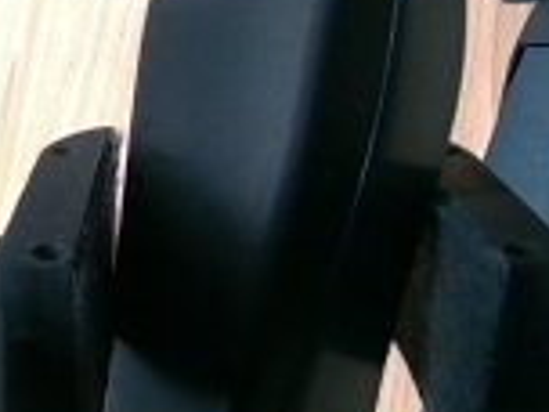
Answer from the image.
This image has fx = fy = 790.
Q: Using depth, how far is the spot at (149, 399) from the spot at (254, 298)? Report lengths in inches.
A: Close to 0.8 inches.
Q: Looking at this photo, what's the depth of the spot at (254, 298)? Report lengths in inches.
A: 2.7 inches from the camera.
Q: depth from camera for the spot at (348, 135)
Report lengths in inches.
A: Approximately 2.6 inches.
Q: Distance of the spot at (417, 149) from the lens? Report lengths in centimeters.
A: About 7.2 centimeters from the camera.
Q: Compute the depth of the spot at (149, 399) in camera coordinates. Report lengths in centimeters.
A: The camera is 8.0 centimeters from the spot at (149, 399).
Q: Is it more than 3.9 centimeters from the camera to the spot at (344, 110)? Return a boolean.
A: True
